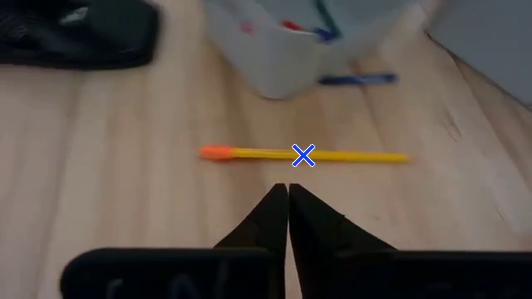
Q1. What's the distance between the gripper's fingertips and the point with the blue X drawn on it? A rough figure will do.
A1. 11 cm

